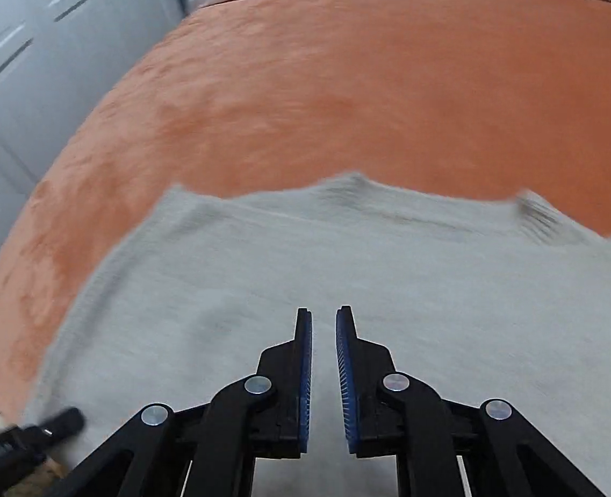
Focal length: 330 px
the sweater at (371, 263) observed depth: 23 cm
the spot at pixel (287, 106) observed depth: 37 cm
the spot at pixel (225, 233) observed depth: 27 cm
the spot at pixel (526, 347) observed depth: 17 cm
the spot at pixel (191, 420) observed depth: 8 cm
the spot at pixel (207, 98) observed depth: 42 cm
